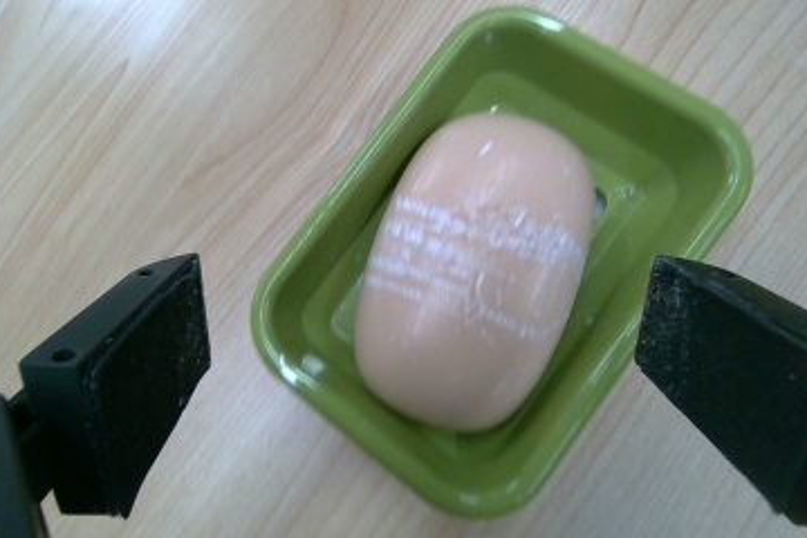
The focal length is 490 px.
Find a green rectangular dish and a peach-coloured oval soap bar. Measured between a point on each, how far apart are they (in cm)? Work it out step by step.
Green rectangular dish: pixel (682, 144), depth ≈ 13.6 cm
Peach-coloured oval soap bar: pixel (474, 270), depth ≈ 12.7 cm
Gap across the image ≈ 7.0 cm
Depth gap = 13.6 - 12.7 = 0.9 cm
Total distance = √(gap across the image² + depth gap²) = √(7.0² + 0.9²) = 7.1 cm
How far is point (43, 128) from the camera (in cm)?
19.9
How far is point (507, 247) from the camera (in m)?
0.126
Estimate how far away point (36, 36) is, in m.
0.207
